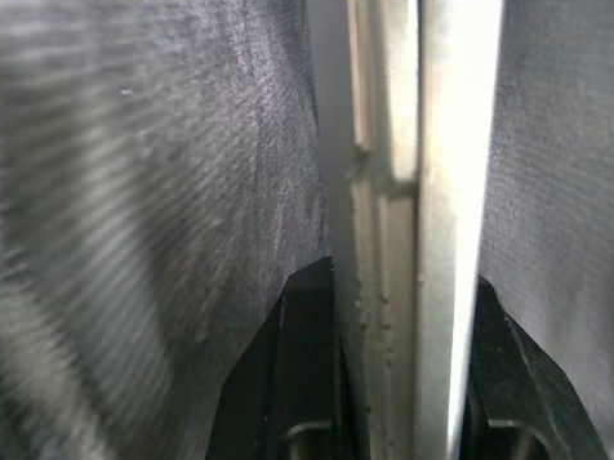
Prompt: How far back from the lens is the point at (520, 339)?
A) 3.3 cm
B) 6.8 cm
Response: B) 6.8 cm

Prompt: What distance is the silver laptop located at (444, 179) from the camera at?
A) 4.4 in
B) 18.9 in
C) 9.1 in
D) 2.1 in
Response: D) 2.1 in

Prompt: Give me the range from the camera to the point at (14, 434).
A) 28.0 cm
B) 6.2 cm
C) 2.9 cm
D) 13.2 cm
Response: B) 6.2 cm

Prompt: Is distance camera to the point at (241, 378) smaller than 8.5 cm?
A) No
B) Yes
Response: B) Yes

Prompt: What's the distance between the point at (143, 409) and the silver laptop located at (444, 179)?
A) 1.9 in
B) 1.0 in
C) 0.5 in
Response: A) 1.9 in

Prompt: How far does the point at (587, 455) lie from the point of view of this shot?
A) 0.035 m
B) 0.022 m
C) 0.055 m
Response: C) 0.055 m

